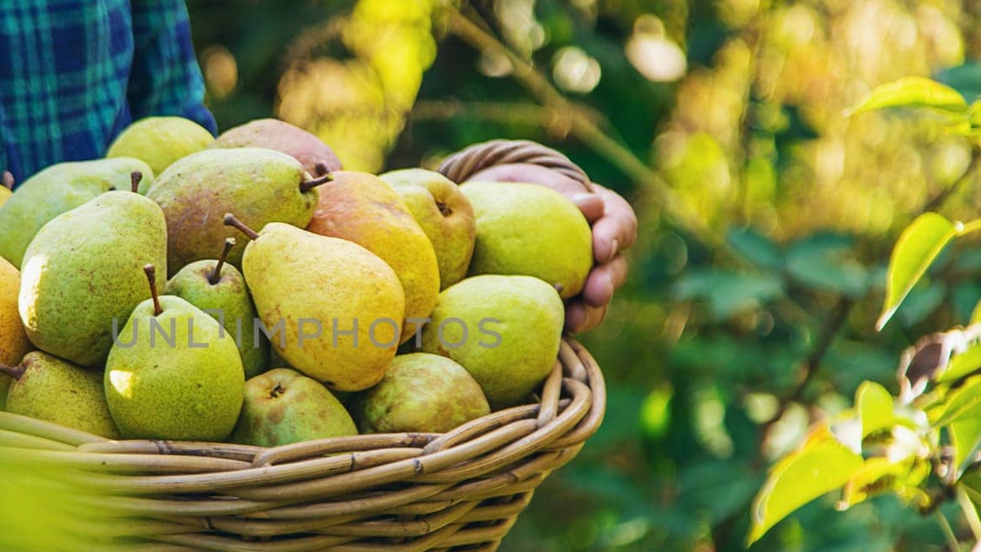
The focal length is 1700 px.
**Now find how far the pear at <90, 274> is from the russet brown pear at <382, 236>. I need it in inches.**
around 6.2in

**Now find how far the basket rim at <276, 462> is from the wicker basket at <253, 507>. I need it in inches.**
around 0.9in

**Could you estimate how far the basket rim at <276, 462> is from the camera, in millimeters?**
around 726mm

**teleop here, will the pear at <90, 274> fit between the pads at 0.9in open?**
nope

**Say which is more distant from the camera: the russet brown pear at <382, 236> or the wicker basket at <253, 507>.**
the russet brown pear

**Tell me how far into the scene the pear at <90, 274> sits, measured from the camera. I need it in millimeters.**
around 792mm

